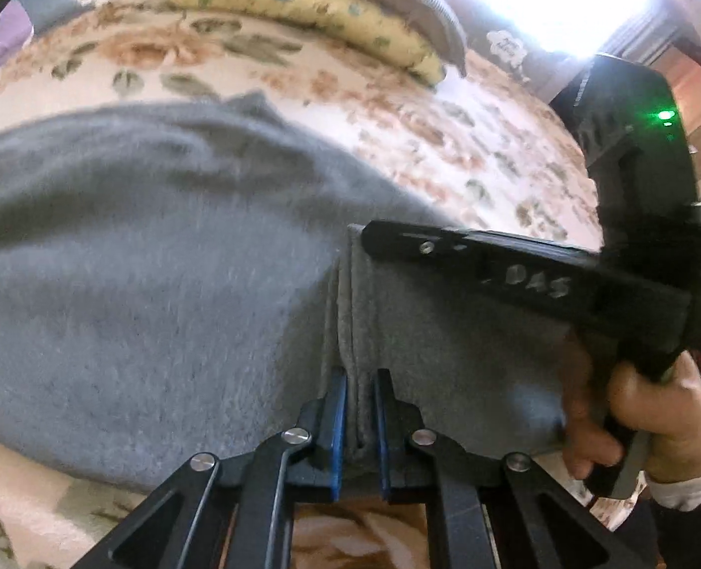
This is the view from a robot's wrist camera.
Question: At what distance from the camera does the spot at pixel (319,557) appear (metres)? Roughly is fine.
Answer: 0.09 m

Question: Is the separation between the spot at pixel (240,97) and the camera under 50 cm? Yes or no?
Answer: yes

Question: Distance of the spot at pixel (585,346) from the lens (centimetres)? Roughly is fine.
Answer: 10 cm

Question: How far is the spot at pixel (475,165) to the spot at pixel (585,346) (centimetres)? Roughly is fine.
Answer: 31 cm

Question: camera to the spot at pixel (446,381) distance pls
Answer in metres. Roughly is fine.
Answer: 0.14 m

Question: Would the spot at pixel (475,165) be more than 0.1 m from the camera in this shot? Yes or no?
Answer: yes

